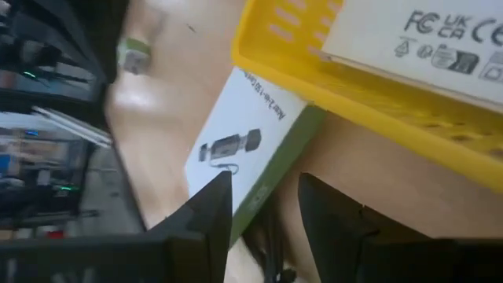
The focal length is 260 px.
- how far to strafe and how far to raise or lower to aim at the box @ (x=262, y=123)
Answer in centimetres.
- Left by 0.4 centimetres / up by 1.5 centimetres
- How far in front of the end effector tip, along its axis, is the box @ (x=262, y=123) in centimetres?
- Approximately 3.9 centimetres
